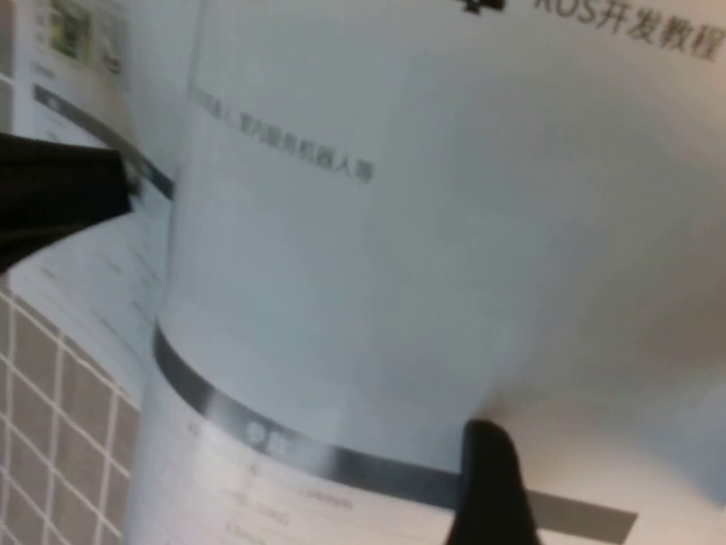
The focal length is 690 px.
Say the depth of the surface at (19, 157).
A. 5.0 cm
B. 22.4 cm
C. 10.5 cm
B
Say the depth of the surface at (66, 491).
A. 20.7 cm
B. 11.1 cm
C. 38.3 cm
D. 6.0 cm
C
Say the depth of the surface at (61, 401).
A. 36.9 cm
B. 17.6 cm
A
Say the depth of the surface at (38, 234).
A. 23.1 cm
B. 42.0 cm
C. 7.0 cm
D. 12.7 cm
A
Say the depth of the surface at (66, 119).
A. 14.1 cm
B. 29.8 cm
B
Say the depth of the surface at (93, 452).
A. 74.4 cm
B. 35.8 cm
B
